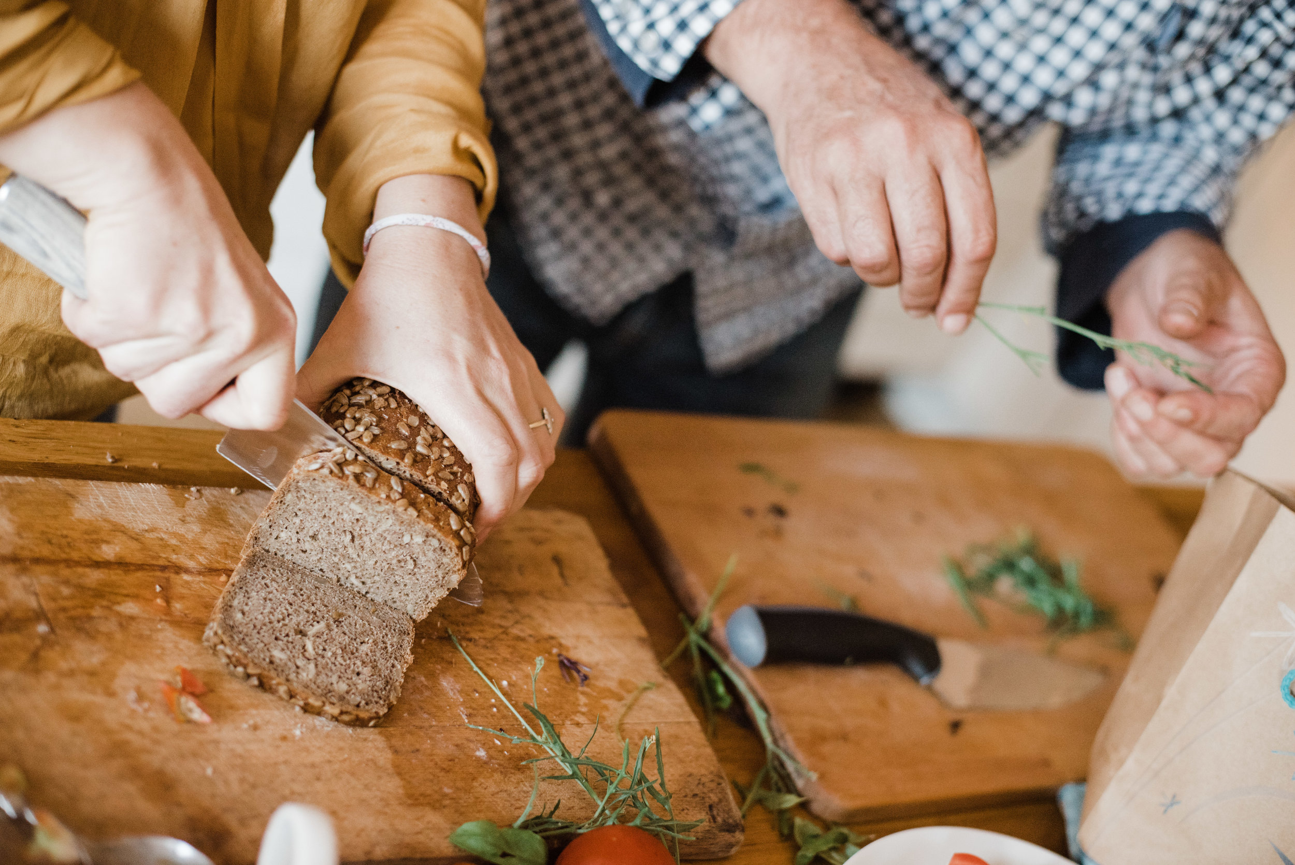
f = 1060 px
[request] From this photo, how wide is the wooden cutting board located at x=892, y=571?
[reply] 10.2 inches
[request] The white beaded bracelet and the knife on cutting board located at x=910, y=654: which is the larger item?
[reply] The knife on cutting board
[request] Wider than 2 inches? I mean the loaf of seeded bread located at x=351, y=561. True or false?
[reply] True
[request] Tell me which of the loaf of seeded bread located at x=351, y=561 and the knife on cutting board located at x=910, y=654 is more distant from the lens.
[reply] The knife on cutting board
